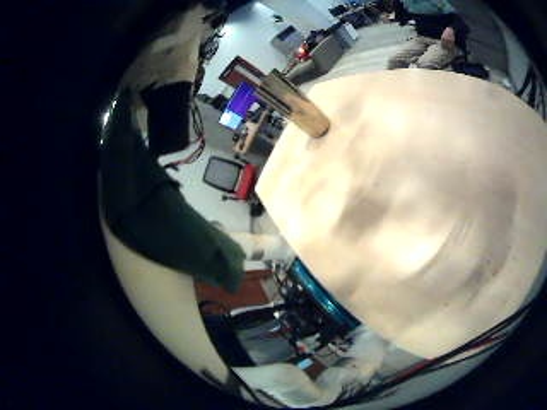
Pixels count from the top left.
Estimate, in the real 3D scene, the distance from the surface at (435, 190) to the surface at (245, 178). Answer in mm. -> 1770 mm
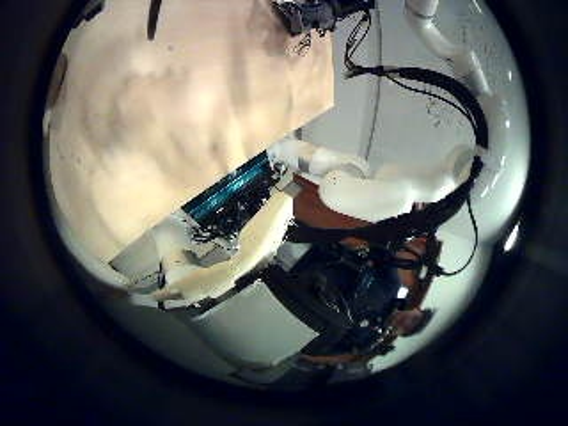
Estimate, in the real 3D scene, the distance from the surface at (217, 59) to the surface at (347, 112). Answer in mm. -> 1118 mm
